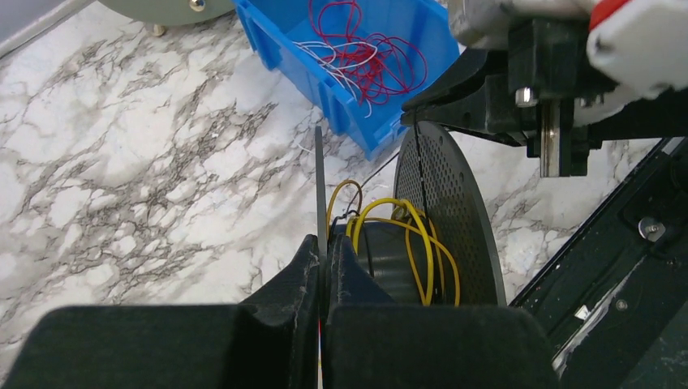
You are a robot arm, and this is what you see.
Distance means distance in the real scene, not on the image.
1. Now find how far the point at (x=662, y=184) is from the point at (x=338, y=279).
Around 50.3 cm, point to point.
2. Pick the farther one: the point at (x=621, y=68) or the point at (x=136, y=71).
The point at (x=136, y=71) is more distant.
3. The point at (x=338, y=279) — depth?
About 9.4 cm from the camera.
4. Please compute the straight-line distance between the point at (x=621, y=68) and the point at (x=354, y=33).
I'd say 44.5 cm.
5. Along the viewing direction, how far away is the point at (x=354, y=33)?
It's 47.8 cm away.
6. In this picture, how far from the camera is the point at (x=662, y=184)?
I'd say 41.9 cm.
